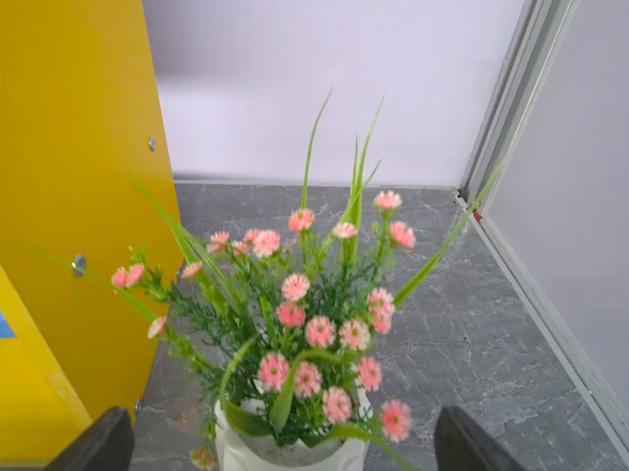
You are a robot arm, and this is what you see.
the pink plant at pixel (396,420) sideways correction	right: 36 millimetres
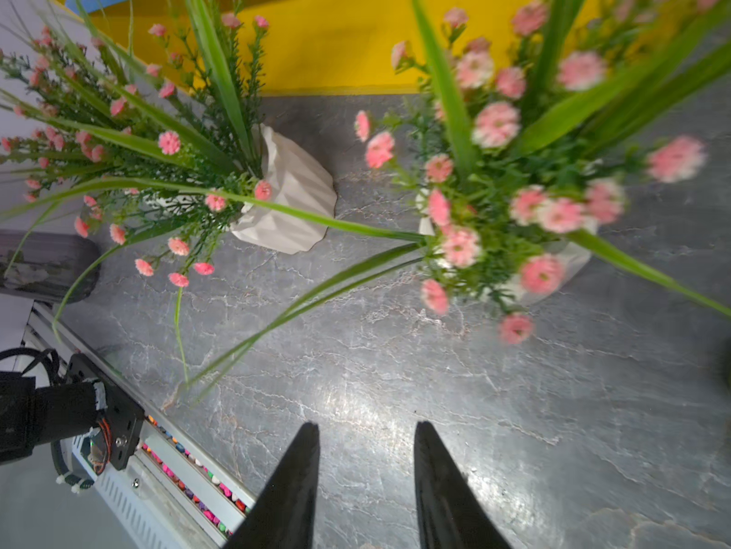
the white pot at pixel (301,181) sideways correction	left: 52 millimetres
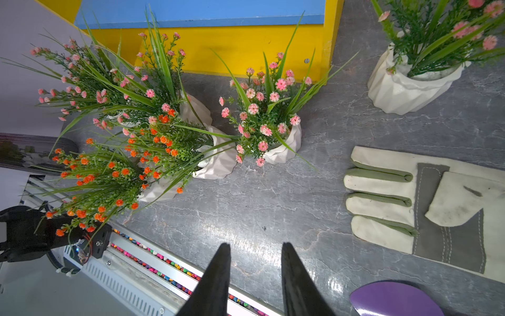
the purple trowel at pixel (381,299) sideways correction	right: 177 millimetres
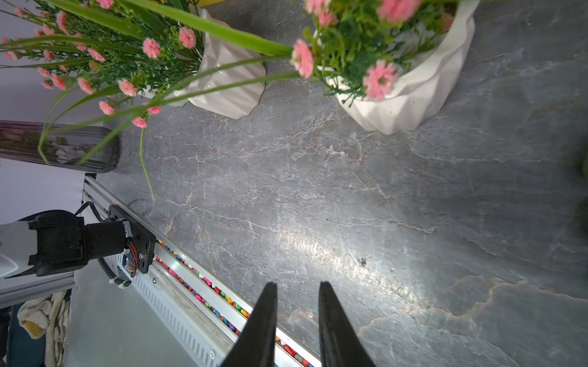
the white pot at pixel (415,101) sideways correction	right: 71 millimetres
